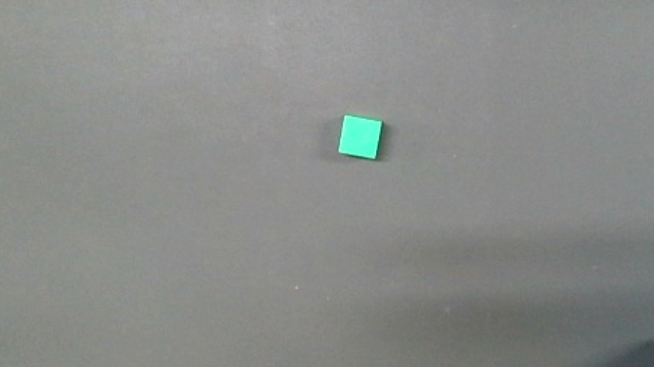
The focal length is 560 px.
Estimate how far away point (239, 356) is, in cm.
59.8
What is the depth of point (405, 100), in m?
0.550
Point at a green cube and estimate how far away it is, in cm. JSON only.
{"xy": [361, 135], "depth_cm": 53.9}
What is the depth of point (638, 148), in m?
0.554
